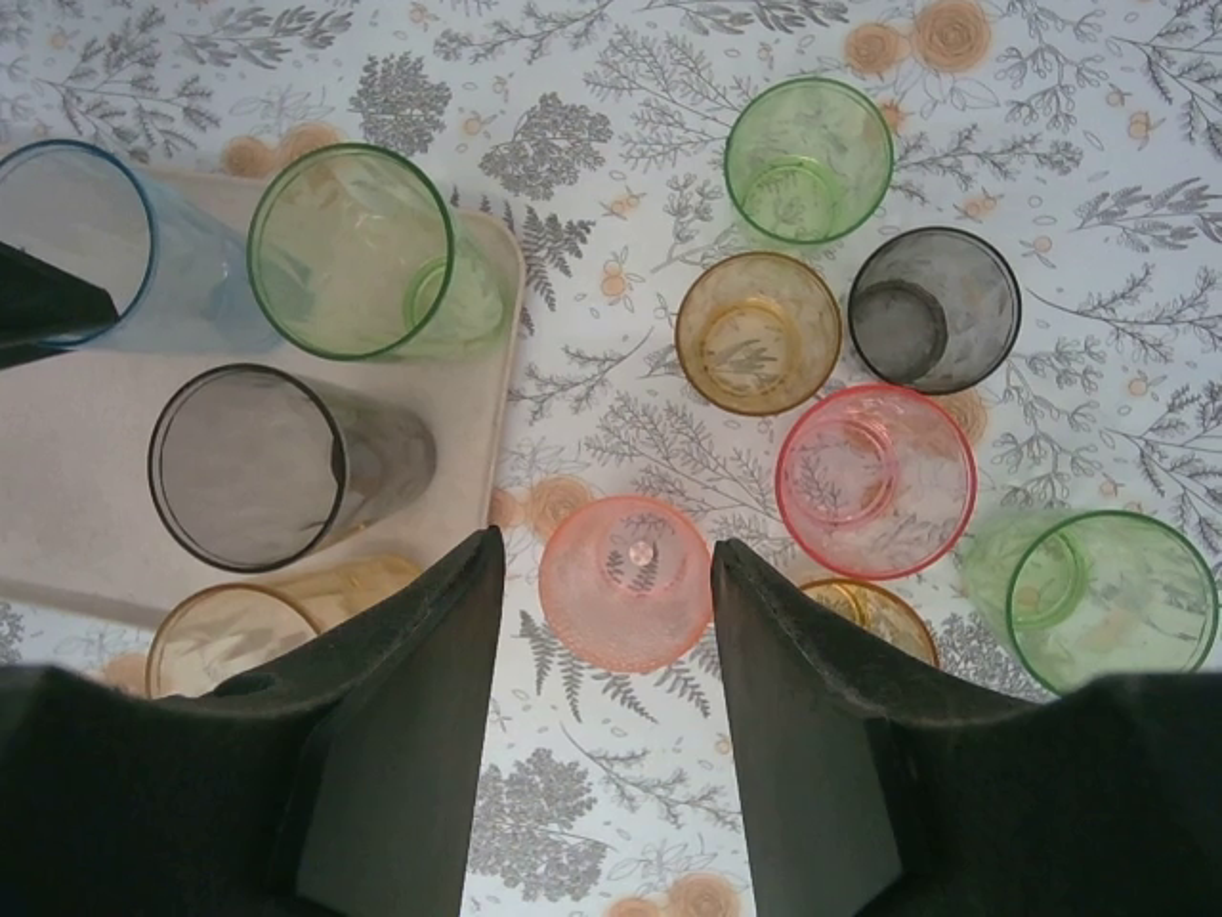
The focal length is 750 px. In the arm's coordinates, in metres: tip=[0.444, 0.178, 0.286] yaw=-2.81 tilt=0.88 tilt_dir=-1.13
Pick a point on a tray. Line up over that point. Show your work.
Tray: at (86, 549)
Where the gripper would land: (675, 493)
Offset right in the image: about -0.359 m
Offset up in the image: about -0.038 m
Image right, in the arm's axes = (cos(yaw), sin(yaw)) = (cos(-2.81), sin(-2.81)) = (-0.946, -0.326)
Image up, in the arm's axes = (-sin(yaw), cos(yaw)) = (0.326, -0.946)
Move = offset right * image right + offset up * image up = -0.359 * (-0.946, -0.326) + (-0.038) * (0.326, -0.946) = (0.327, 0.153) m
New position = tip + move = (0.444, 0.178) + (0.327, 0.153) = (0.771, 0.331) m
Length of the move = sqrt(0.327^2 + 0.153^2) = 0.361 m
Lined up before moving (within 0.02 m)? 0.361 >= 0.02, so no
